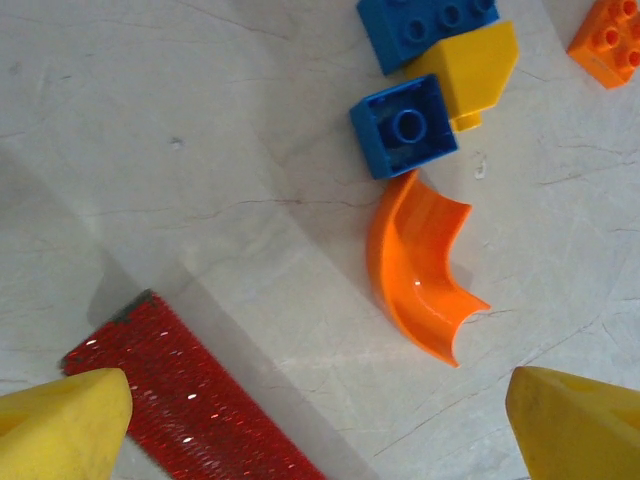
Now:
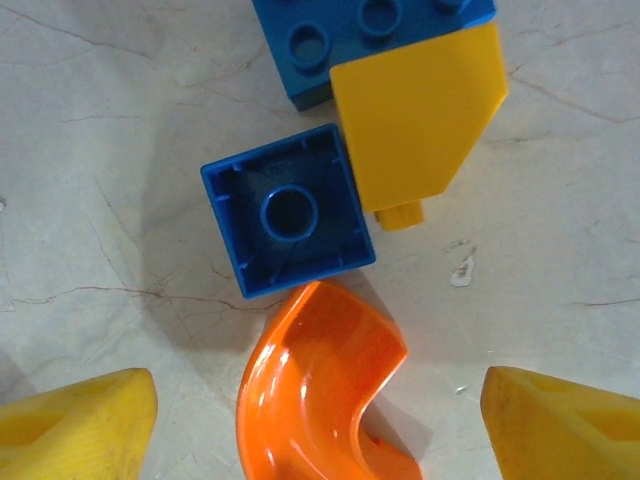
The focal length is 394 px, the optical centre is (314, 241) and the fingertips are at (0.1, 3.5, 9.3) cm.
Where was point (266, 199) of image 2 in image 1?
[396, 118]
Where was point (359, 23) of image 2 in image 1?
[441, 20]
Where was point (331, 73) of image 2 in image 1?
[440, 43]
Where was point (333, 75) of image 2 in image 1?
[442, 44]
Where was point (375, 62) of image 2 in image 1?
[461, 38]
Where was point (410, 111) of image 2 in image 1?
[478, 63]
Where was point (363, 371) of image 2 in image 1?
[440, 231]
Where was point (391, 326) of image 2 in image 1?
[452, 202]
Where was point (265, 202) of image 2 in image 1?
[396, 120]
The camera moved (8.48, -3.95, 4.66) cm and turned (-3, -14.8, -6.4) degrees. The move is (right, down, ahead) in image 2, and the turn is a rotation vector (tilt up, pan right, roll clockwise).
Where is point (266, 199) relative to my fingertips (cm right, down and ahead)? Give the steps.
Same point in image 1: (396, 118)
Lens distortion: small
Without the rotation = (396, 118) rotated by (3, 14.8, 6.4) degrees = (530, 98)
Disparity in x = 530 − 266 = 264 px
Pixels from centre = 530 − 314 = 216 px
Depth = (focal length × move right − pixels from centre × move ahead) / disparity = (394 × 8.48 − 216 × 4.66) / 264 = (3341.12 − 1006.56) / 264 = 2334.56 / 264 = 8.8 cm
Right of the camera = (x − centre x) × depth / focal length = (266 − 314) × 8.8 / 394 = -1.1 cm
Down from the camera = (y − centre y) × depth / focal length = (199 − 241) × 8.8 / 394 = -0.9 cm
From the fingertips = (right, down, depth) − fingertips = (-1.1, -0.9, 8.8) − (0.1, 3.5, 9.3) = (-1.2, -4.4, -0.5) cm
Is that point where the fingertips would close? no
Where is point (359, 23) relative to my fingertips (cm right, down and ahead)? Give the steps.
Same point in image 1: (441, 20)
Lens distortion: small
Without the rotation = (441, 20) rotated by (3, 14.8, 6.4) degrees = (605, -18)
Disparity in x = 605 − 359 = 246 px
Pixels from centre = 605 − 314 = 291 px
Depth = (focal length × move right − pixels from centre × move ahead) / disparity = (394 × 8.48 − 291 × 4.66) / 246 = (3341.12 − 1356.06) / 246 = 1985.06 / 246 = 8.1 cm
Right of the camera = (x − centre x) × depth / focal length = (359 − 314) × 8.1 / 394 = 0.9 cm
Down from the camera = (y − centre y) × depth / focal length = (23 − 241) × 8.1 / 394 = -4.5 cm
From the fingertips = (right, down, depth) − fingertips = (0.9, -4.5, 8.1) − (0.1, 3.5, 9.3) = (0.8, -8.0, -1.2) cm
Is that point where the fingertips would close? no
